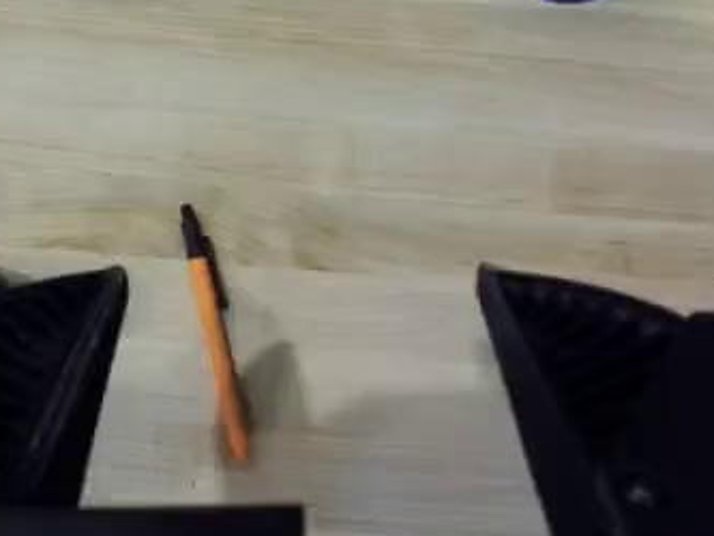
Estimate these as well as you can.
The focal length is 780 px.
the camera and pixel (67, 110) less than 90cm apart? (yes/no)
Yes
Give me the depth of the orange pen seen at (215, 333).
About 42.5cm
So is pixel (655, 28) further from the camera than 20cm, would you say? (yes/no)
Yes
